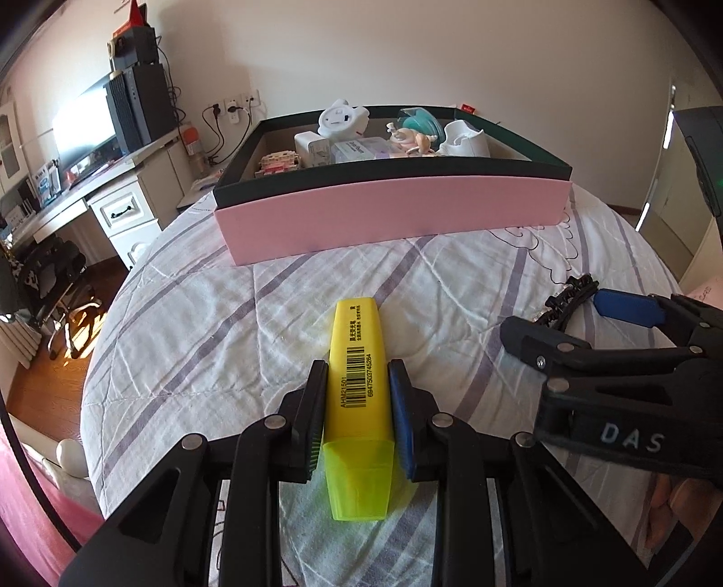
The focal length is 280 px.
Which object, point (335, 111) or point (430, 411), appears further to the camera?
point (335, 111)

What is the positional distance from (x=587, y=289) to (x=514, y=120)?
1624mm

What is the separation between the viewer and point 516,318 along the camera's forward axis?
120 millimetres

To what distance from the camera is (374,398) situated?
3.69 inches

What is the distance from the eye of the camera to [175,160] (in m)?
0.891

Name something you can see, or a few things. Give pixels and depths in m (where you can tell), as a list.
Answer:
- yellow highlighter (355, 334): 0.120 m
- desk (68, 199)
- chair (50, 280)

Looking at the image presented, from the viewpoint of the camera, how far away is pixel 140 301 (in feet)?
0.521

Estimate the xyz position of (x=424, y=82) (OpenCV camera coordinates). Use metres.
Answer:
(0.335, -1.036, 1.018)

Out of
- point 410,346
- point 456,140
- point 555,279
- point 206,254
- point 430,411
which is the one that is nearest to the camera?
point 430,411

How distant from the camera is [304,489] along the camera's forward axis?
8.5 cm

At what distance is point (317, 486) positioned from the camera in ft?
0.283

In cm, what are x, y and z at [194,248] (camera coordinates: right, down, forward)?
(-13.1, -4.0, 19.7)

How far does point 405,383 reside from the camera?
0.309 feet

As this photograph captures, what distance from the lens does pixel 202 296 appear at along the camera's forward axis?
0.159 metres

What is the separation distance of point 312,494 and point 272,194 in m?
0.155

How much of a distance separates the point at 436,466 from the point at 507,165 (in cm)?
18.9

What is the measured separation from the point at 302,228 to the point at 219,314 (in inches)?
2.92
